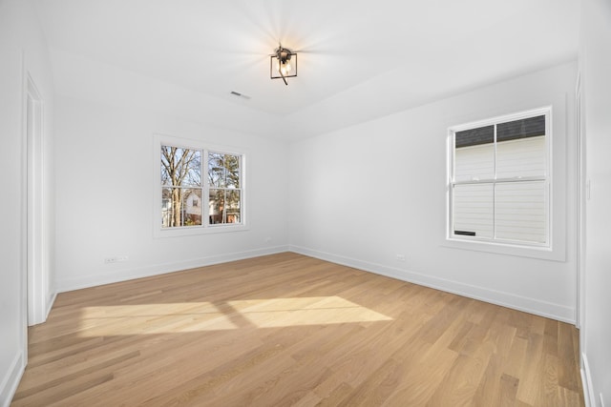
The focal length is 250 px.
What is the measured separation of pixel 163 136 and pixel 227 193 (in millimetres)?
1552

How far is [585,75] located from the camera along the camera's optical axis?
164cm

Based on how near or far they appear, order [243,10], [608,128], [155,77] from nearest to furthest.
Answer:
1. [608,128]
2. [243,10]
3. [155,77]

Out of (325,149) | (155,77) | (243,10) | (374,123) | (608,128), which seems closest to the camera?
(608,128)

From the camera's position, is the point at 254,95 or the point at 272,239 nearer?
the point at 254,95

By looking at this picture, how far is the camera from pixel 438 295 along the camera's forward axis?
3145 millimetres

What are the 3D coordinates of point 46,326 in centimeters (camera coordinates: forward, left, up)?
(236, 247, -117)

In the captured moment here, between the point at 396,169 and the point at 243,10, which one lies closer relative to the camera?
the point at 243,10

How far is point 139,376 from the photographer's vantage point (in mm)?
1692

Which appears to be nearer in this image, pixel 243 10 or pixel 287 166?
pixel 243 10

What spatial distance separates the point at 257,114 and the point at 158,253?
117 inches

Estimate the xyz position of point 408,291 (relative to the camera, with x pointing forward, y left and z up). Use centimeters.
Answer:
(331, -138, -118)

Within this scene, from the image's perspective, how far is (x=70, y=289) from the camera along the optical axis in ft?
10.9

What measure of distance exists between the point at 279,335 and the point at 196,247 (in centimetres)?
295

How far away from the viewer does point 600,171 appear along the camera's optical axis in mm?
1220

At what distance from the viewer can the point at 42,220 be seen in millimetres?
2529

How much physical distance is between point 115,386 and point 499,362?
2.71 m

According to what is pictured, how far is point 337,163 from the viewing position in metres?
4.86

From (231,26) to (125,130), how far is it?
8.38ft

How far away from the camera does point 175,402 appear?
1478 millimetres

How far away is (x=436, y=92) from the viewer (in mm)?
3256

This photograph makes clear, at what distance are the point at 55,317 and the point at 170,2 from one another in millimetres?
3241

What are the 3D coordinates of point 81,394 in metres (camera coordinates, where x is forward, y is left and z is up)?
(1.53, 1.39, -1.18)
